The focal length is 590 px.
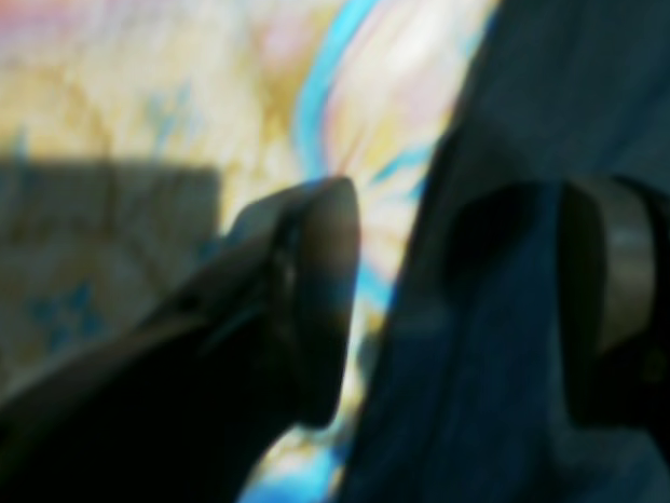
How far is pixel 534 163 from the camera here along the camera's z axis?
124 millimetres

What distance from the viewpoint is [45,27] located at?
0.407 ft

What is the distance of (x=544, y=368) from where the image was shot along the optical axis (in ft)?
0.413

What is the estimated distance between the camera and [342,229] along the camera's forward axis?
0.352ft

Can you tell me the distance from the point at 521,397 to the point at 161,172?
88 millimetres

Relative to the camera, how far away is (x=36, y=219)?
12.3 cm

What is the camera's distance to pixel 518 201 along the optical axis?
12.5 cm

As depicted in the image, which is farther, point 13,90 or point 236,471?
point 13,90

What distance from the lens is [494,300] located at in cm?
12.6

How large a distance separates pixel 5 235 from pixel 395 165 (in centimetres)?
7.2

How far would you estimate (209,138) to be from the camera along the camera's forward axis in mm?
125

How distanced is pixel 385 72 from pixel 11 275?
8.0cm

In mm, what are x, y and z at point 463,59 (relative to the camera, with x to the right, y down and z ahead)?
(28, -42, 127)

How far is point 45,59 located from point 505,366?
108mm

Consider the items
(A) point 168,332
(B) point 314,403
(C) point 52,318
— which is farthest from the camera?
(C) point 52,318

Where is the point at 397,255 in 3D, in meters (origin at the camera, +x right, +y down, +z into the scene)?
(0.014, 0.001, 0.125)

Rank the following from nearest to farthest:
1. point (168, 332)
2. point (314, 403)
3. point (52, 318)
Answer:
point (168, 332), point (314, 403), point (52, 318)

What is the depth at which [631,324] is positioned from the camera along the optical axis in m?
0.077

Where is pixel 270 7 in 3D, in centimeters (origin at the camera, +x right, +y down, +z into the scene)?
(-1.2, -5.0, 12.6)

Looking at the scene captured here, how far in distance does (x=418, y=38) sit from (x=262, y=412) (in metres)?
0.083

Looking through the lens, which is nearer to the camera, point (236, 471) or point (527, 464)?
point (236, 471)

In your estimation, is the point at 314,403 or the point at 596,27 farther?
the point at 596,27

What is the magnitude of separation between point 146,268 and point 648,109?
0.375ft
